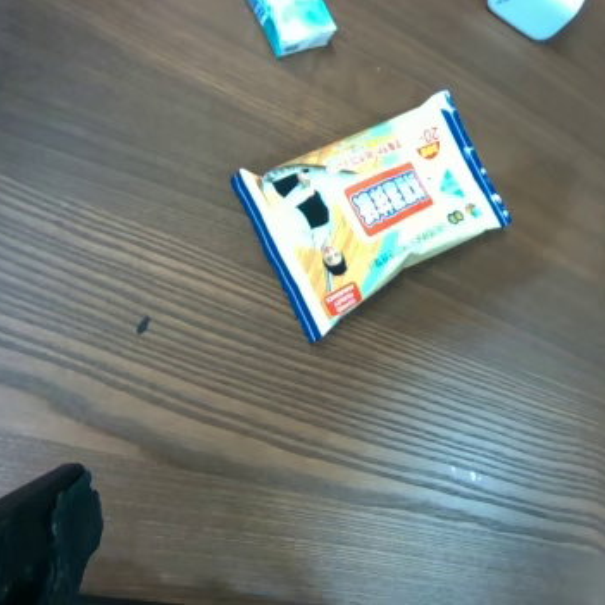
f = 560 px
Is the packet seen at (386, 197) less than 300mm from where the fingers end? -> No
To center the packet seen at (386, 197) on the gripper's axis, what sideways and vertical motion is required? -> Right by 6mm; down by 56mm
